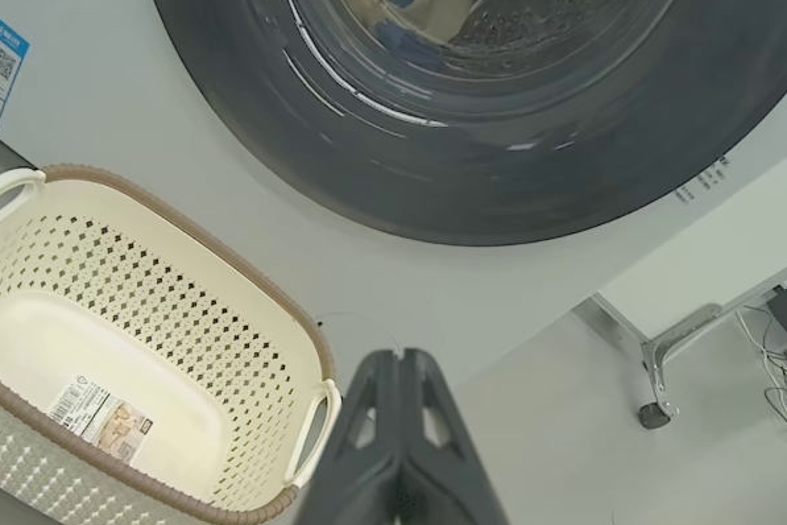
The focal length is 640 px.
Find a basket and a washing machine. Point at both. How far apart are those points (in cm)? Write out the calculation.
Basket: pixel (123, 385), depth ≈ 55.2 cm
Washing machine: pixel (415, 56), depth ≈ 53.2 cm
Difference in the image plane ≈ 37.6 cm
Depth difference = 55.2 - 53.2 = 2.0 cm
Total distance = sqrt(difference in the image plane^2 + depth difference^2) = sqrt(37.6^2 + 2.0^2) = 37.7 cm
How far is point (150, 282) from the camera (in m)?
0.559
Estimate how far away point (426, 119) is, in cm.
50.8
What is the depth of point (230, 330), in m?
0.575
